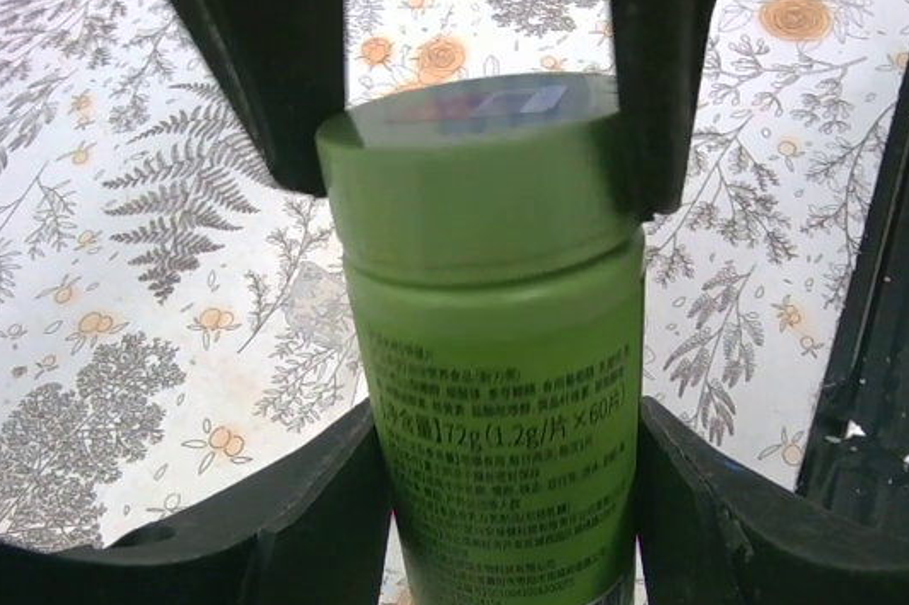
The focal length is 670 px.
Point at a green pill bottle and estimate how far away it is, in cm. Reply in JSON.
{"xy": [493, 254], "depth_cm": 8.4}
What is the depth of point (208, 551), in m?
0.063
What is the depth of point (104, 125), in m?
0.373
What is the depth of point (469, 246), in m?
0.084
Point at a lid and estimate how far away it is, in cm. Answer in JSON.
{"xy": [471, 179], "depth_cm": 8.0}
